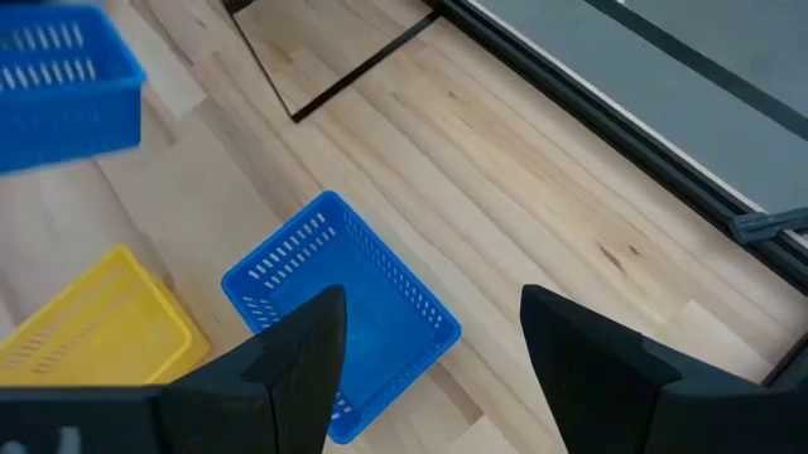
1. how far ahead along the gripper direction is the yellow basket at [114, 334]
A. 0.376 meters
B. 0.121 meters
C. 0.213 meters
C.
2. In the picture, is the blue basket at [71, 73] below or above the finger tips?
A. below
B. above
B.
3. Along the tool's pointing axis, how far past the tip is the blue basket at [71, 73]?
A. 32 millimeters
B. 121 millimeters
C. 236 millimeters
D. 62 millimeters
C.
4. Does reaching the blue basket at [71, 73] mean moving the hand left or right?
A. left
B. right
A.
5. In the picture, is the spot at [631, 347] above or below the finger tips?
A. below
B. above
A.
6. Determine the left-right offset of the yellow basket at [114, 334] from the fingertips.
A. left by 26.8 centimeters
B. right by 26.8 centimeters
A.
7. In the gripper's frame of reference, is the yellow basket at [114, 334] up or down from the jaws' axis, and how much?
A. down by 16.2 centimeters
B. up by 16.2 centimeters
A.
